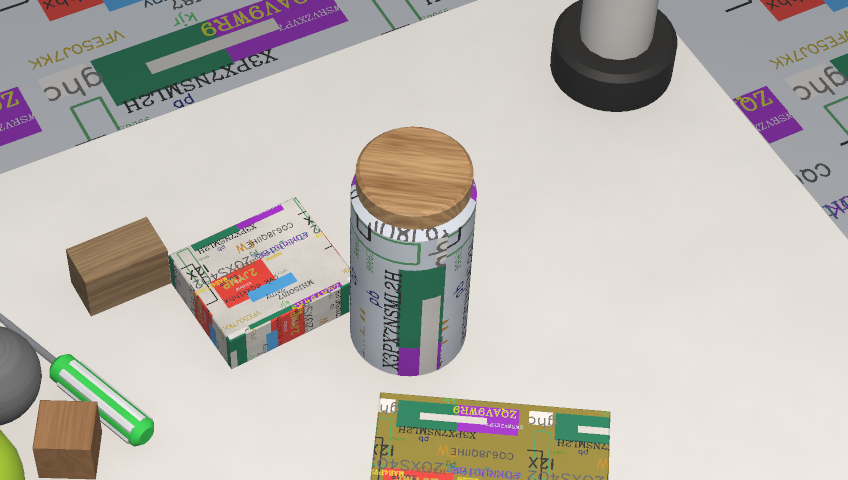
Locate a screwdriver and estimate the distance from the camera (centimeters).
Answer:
(95, 390), 118.5 centimeters

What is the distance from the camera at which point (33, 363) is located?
1168 mm

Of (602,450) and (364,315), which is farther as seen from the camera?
(364,315)

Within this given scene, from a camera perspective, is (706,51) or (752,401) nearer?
(752,401)

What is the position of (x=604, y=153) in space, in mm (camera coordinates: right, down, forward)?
(115, -55, 1332)

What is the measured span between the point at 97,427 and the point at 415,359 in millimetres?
184

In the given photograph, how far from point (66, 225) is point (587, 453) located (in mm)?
373

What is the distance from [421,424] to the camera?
3.655 ft

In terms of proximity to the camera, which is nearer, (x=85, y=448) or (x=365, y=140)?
(x=85, y=448)

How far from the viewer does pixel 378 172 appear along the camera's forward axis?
111.7 centimetres

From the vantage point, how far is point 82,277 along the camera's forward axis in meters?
1.217

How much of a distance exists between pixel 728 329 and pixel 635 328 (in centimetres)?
5.6

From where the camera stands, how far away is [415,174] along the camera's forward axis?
1.117 metres

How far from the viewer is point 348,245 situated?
1279 millimetres

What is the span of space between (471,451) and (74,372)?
0.243m

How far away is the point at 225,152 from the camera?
1.323 metres

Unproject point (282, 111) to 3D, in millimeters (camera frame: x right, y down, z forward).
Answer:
(-91, -83, 1346)

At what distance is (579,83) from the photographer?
4.394 ft
